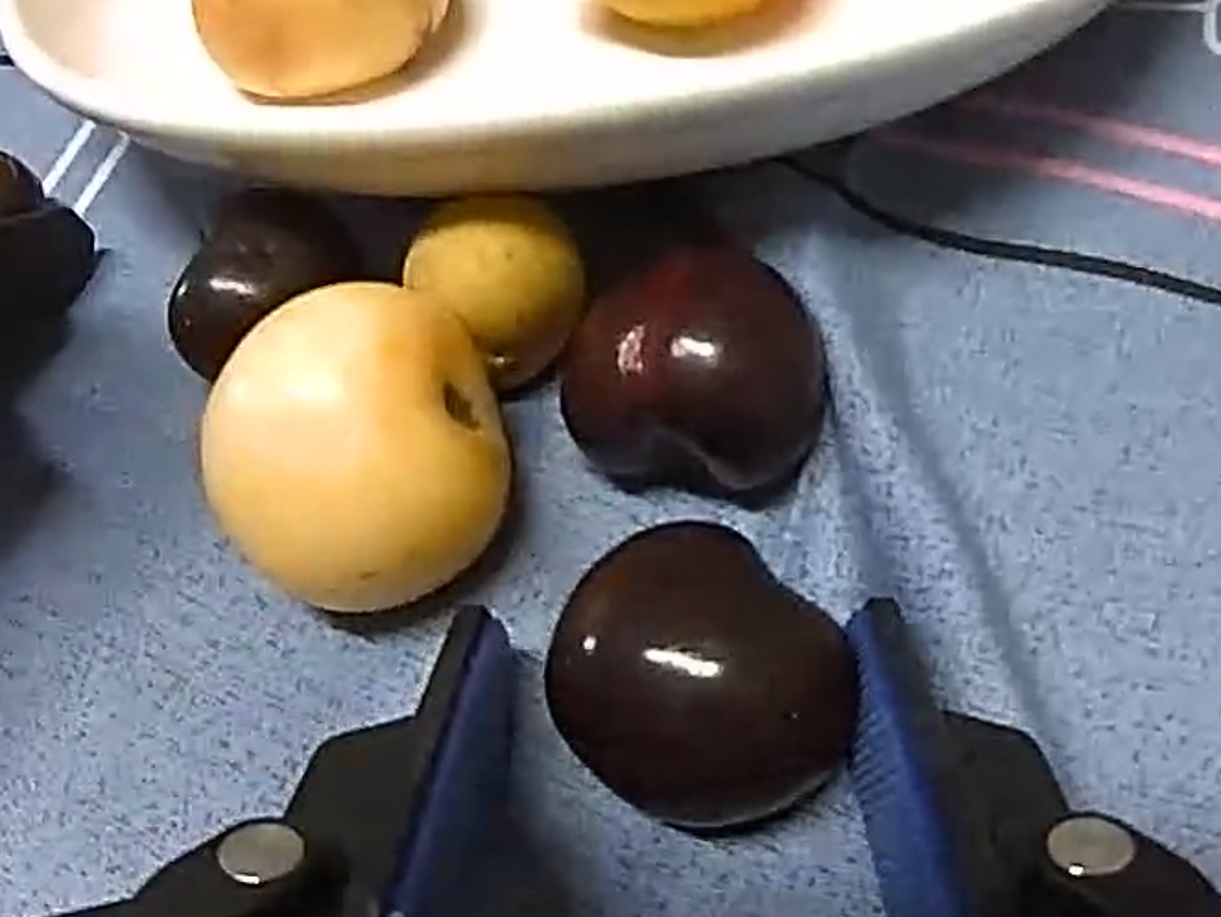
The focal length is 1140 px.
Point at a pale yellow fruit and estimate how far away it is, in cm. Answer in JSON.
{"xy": [355, 447], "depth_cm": 11.8}
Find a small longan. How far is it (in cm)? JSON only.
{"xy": [497, 281], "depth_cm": 14.4}
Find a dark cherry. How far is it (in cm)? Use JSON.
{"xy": [705, 678], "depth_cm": 10.5}
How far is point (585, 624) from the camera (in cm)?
11.1
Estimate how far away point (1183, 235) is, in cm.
15.6
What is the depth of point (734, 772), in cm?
10.4
